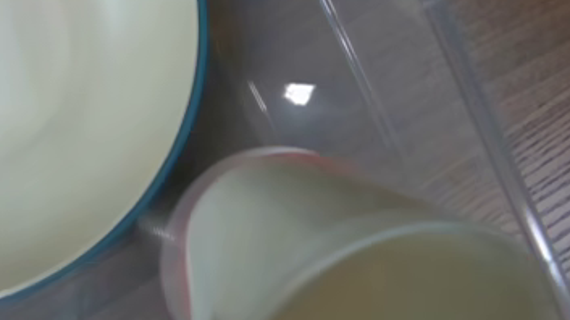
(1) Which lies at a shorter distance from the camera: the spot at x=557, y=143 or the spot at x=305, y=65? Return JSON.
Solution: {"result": "spot at x=305, y=65"}
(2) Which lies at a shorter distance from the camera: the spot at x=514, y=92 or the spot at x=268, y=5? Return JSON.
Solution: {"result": "spot at x=268, y=5"}
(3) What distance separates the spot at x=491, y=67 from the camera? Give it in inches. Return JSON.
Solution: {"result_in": 12}
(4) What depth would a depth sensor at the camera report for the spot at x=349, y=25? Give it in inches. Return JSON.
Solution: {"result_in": 11}
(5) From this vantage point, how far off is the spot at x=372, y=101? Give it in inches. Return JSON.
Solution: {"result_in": 11}
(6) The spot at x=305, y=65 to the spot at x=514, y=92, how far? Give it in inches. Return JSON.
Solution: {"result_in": 5}
